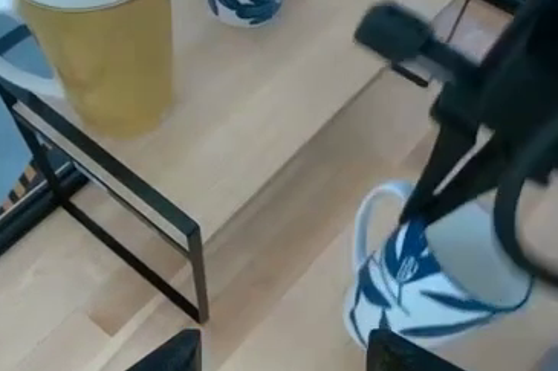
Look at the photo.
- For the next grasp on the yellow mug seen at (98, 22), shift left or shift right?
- left
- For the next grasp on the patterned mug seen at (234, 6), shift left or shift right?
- left
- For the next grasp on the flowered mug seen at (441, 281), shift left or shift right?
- right
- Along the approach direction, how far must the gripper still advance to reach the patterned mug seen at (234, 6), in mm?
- 370 mm
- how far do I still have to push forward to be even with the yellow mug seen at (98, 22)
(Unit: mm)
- 219 mm
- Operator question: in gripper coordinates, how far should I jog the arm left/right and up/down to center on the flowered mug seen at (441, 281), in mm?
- right by 110 mm and down by 56 mm
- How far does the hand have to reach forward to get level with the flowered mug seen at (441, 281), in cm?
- 17.6 cm
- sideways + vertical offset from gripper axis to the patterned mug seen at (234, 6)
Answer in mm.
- left by 14 mm and up by 116 mm
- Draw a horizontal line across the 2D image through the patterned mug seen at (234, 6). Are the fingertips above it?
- no
